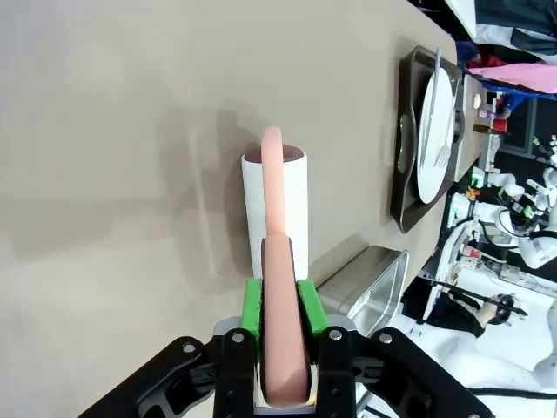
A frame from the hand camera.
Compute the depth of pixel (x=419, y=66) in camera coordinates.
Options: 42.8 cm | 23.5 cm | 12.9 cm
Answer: 42.8 cm
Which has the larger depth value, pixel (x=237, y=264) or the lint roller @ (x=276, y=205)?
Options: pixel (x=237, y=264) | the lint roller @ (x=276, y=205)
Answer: pixel (x=237, y=264)
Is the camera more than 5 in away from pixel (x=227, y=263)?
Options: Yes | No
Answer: Yes
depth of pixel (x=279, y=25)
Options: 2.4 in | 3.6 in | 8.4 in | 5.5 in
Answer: 8.4 in
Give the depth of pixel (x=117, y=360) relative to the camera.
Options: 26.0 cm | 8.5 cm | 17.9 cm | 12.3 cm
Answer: 17.9 cm
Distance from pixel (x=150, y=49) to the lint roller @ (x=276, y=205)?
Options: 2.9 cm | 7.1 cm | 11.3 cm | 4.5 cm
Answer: 11.3 cm
